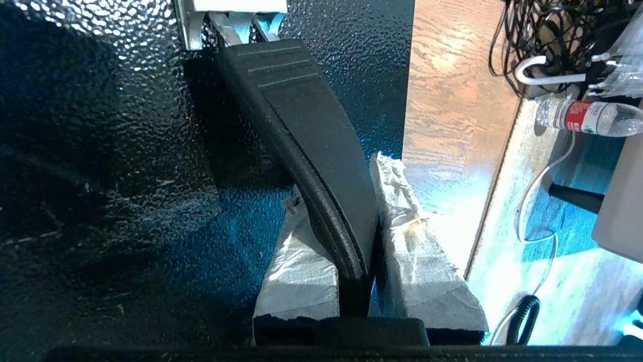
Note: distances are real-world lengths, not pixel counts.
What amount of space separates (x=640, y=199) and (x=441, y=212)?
41.6 cm

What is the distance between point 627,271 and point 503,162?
4.448 ft

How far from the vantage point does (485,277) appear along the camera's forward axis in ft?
2.744

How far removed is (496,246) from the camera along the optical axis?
820mm

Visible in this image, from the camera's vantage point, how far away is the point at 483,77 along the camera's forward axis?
65.1 centimetres

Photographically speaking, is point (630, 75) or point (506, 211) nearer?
point (630, 75)

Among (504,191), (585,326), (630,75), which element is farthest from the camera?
(585,326)

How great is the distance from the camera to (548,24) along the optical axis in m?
0.682

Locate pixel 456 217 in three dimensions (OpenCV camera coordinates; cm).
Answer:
(30.2, 7.6, 71.0)

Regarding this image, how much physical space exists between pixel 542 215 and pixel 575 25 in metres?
0.477

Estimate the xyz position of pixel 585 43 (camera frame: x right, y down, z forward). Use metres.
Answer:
(0.599, -0.313, 0.720)

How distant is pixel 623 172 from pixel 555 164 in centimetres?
15.0

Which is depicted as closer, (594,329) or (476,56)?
(476,56)

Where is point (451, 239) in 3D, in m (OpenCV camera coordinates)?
(0.302, 0.129, 0.739)

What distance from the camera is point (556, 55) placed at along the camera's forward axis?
69.9 centimetres

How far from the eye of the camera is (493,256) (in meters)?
0.826

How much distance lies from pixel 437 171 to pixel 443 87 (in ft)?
0.524

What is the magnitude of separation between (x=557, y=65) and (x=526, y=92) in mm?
82

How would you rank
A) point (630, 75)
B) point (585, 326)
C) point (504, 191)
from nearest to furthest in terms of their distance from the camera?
1. point (630, 75)
2. point (504, 191)
3. point (585, 326)

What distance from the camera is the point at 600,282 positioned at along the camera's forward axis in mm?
1354

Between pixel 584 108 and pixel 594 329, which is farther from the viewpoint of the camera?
pixel 594 329

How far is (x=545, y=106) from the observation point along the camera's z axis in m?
0.738

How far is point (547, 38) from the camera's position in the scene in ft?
2.284
